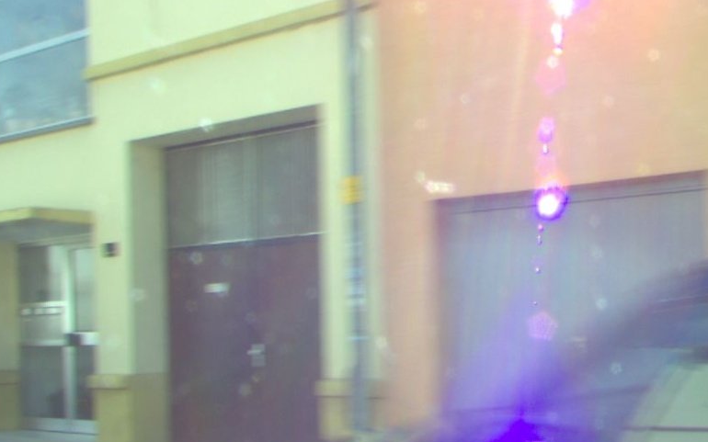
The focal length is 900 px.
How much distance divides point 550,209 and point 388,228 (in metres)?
1.43

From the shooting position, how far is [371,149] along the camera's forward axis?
307 inches

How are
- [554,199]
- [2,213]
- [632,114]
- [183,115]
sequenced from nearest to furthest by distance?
[632,114] < [554,199] < [183,115] < [2,213]

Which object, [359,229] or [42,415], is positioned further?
[42,415]

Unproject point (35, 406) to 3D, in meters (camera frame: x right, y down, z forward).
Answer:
(-3.89, 2.26, 12.00)

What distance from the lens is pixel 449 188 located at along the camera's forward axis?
23.8 ft

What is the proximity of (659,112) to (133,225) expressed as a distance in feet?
19.2

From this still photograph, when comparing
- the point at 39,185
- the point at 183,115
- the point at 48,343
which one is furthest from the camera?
the point at 48,343

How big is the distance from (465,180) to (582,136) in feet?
3.48

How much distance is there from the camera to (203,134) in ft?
31.3

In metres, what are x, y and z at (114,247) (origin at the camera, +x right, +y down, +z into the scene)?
(-2.41, 0.30, 10.03)

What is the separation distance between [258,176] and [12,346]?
4467mm

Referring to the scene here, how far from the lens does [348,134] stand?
26.1ft

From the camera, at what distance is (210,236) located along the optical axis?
381 inches

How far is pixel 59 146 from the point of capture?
35.3ft

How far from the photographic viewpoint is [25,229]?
10663 millimetres

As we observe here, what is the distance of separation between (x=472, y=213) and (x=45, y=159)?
221 inches

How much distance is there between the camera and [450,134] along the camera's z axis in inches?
288

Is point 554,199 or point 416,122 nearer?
point 554,199

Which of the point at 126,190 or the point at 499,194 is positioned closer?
the point at 499,194

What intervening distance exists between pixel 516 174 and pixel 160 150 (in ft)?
15.4

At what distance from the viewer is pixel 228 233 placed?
9.62 m

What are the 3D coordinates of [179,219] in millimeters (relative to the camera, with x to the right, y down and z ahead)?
(-1853, 12, 10565)
